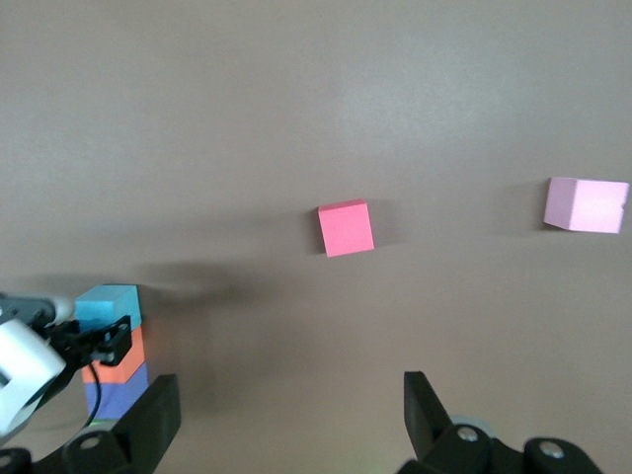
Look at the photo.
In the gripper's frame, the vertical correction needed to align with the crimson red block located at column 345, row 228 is 4cm up.
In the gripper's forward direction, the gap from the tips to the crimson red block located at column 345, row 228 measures 31cm.
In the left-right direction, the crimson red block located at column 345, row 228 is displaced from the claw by 5cm right.
